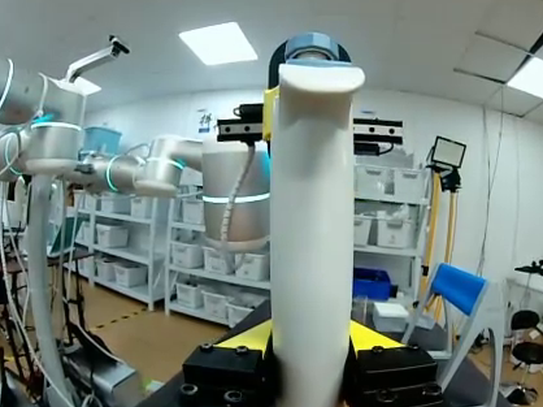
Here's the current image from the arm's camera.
depth of the spot at (508, 301): 1.99 m
depth of the spot at (202, 229): 2.51 m
depth of the spot at (186, 126): 3.29 m
depth of the spot at (482, 204): 2.24 m
depth of the spot at (87, 129): 3.14 m
depth of the spot at (496, 177): 2.21 m
straight-line distance the spot at (403, 61) to the spot at (186, 126): 2.58 m
